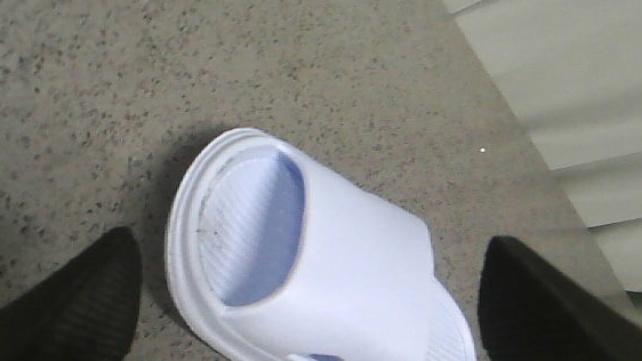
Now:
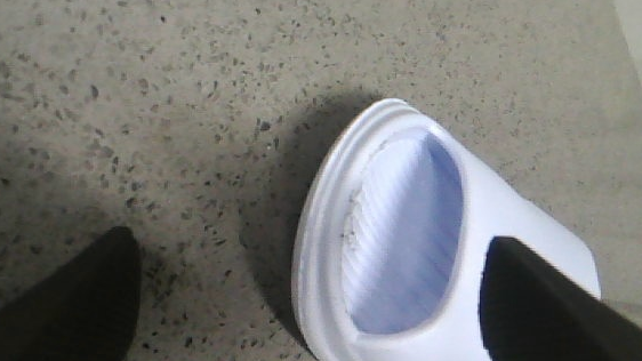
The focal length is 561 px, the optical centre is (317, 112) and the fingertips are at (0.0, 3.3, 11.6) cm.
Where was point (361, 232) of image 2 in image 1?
[225, 233]
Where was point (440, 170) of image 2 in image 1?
[297, 180]
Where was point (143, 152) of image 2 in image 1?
[30, 191]
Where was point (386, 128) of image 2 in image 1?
[231, 148]
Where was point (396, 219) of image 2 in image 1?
[262, 222]
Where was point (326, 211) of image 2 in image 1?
[183, 215]
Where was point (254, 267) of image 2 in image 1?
[139, 275]
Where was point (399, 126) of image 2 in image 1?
[244, 146]
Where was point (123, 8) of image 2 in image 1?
[3, 85]
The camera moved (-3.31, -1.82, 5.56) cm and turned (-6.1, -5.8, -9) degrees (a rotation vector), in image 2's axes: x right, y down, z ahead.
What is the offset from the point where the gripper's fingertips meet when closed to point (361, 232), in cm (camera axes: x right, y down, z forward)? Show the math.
In image 1: (225, 233)
Lens distortion: small
With the camera's turn undone = (225, 233) rotated by (6.1, 5.8, 9) degrees = (271, 160)
Disparity in x = 271 − 361 = -90 px
Pixels from centre = 271 − 317 = -46 px
Depth = (focal length × move right − pixels from centre × move ahead) / disparity = (561 × (-3.31) − (-46) × 5.56) / (-90) = (-1856.91 − (-255.76)) / (-90) = -1601.15 / (-90) = 17.8 cm
Right of the camera = (x − centre x) × depth / focal length = (361 − 317) × 17.8 / 561 = 1.4 cm
Down from the camera = (y − centre y) × depth / focal length = (232 − 112) × 17.8 / 561 = 3.8 cm
From the fingertips = (right, down, depth) − fingertips = (1.4, 3.8, 17.8) − (0.0, 3.3, 11.6) = (1.4, 0.5, 6.2) cm
Would the fingertips close on that exact spot? no
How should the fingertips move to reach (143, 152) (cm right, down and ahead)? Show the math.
In image 1: (30, 191)
Lens distortion: small
With the camera's turn undone = (30, 191) rotated by (6.1, 5.8, 9) degrees = (96, 90)
Disparity in y = 90 − 152 = -62 px
Pixels from centre = 90 − 112 = -22 px
Depth = (focal length × move down − pixels from centre × move ahead) / disparity = (561 × (-1.82) − (-22) × 5.56) / (-62) = (-1021.02 − (-122.32)) / (-62) = -898.7 / (-62) = 14.5 cm
Right of the camera = (x − centre x) × depth / focal length = (143 − 317) × 14.5 / 561 = -4.5 cm
Down from the camera = (y − centre y) × depth / focal length = (152 − 112) × 14.5 / 561 = 1.0 cm
From the fingertips = (right, down, depth) − fingertips = (-4.5, 1.0, 14.5) − (0.0, 3.3, 11.6) = (-4.5, -2.3, 2.9) cm
Would the fingertips close on that exact spot? no
